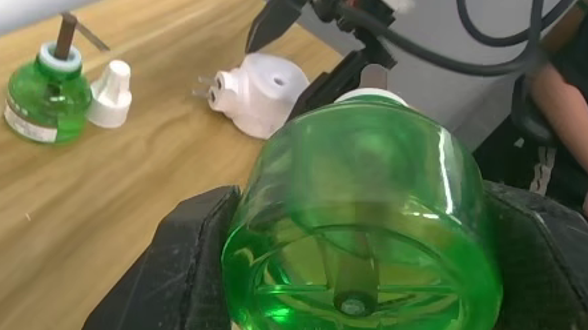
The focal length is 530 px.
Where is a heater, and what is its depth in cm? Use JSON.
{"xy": [261, 91], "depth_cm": 36.9}
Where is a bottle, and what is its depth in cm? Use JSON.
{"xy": [358, 237], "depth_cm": 7.6}
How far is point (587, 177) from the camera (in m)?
0.91
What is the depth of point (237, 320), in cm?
8.9
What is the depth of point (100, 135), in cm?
31.8
